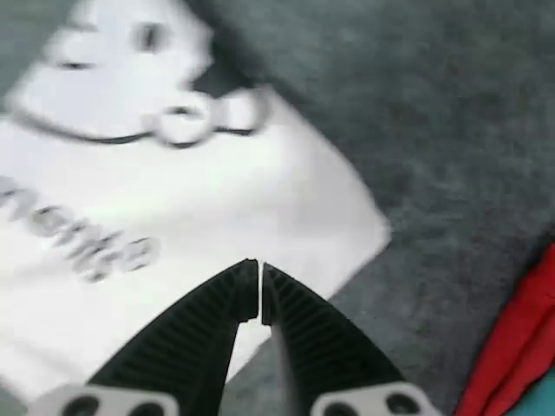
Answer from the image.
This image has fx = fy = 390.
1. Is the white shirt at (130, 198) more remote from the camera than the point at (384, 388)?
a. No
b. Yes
b.
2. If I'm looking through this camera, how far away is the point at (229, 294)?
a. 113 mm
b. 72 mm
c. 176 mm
a.
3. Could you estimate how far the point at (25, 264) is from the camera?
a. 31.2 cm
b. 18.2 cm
b.
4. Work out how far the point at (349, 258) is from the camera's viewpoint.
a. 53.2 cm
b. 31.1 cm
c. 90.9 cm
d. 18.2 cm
d.
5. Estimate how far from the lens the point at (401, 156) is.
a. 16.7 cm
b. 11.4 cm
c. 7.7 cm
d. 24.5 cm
a.
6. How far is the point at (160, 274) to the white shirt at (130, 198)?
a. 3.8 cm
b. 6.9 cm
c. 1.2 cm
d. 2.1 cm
a.
